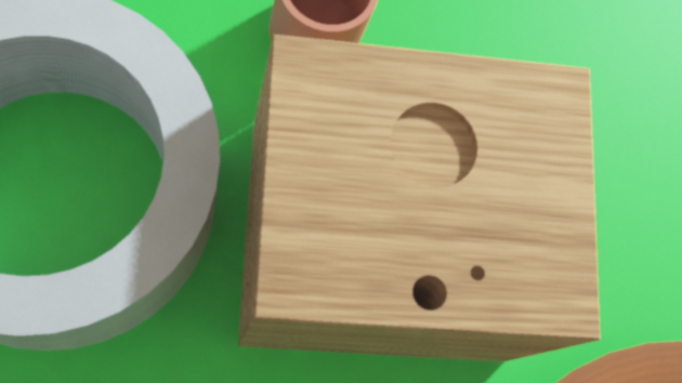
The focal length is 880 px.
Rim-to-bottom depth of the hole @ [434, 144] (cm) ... 0.4
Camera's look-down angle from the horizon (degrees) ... 72
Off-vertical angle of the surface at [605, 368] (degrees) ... 80
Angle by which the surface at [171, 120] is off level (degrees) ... 0
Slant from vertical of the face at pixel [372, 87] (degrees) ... 90
